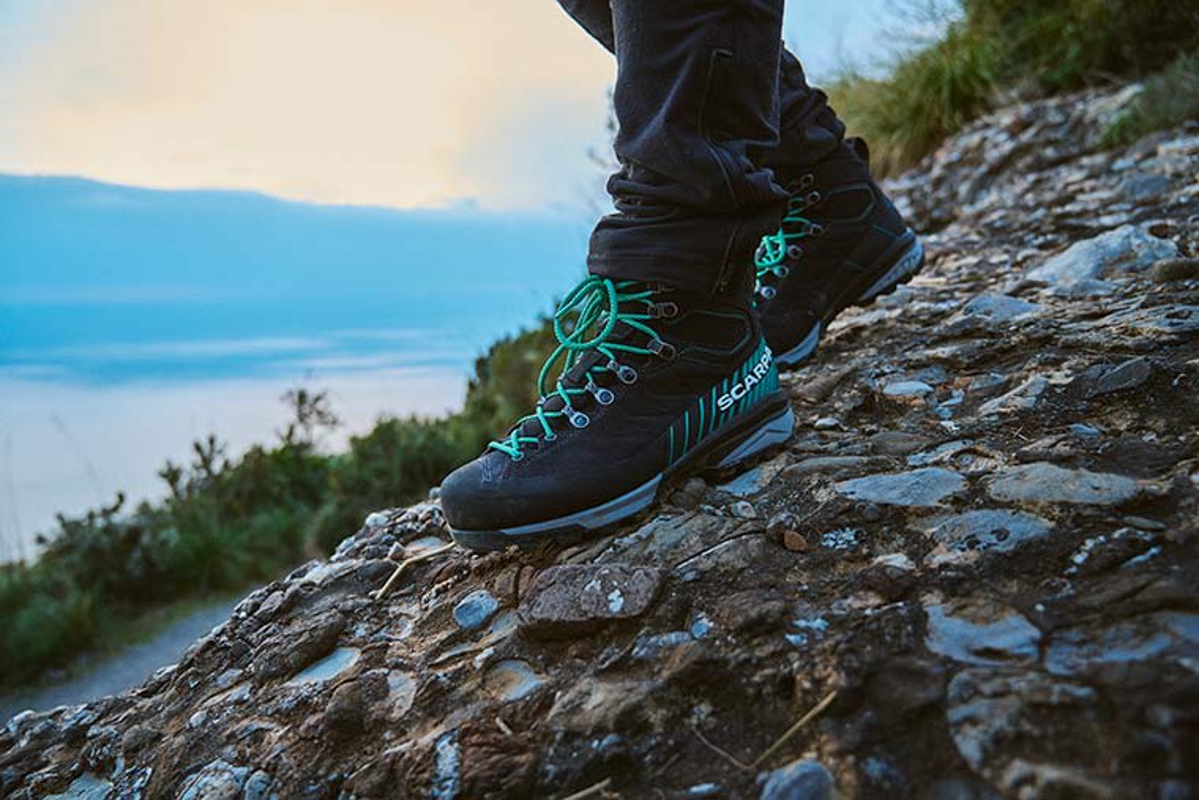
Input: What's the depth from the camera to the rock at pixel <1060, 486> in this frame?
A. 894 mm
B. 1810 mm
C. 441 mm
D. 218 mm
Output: A. 894 mm
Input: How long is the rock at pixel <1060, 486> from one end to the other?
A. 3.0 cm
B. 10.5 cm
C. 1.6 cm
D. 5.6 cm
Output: B. 10.5 cm
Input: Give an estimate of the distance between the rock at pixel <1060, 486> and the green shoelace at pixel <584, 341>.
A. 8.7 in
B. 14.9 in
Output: B. 14.9 in
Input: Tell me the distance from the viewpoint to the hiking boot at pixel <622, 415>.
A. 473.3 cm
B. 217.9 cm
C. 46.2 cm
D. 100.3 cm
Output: D. 100.3 cm
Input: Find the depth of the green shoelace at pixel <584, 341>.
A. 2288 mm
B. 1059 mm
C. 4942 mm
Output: B. 1059 mm
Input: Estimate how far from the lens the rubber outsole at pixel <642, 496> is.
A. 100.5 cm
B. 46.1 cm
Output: A. 100.5 cm
